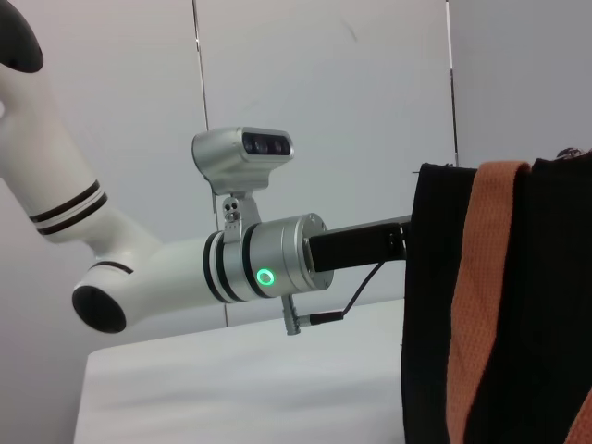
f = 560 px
In this picture, how far from the camera is pixel x=370, y=233 in cm?
Close to 42.6 cm.
Which is further into the scene, pixel x=397, y=85 or pixel x=15, y=100?
The more distant is pixel x=397, y=85.
How much distance separates the camera from pixel x=552, y=58 in cm?
Estimated at 76.8 cm.
Pixel x=180, y=63 — depth in cm?
81.2 cm.
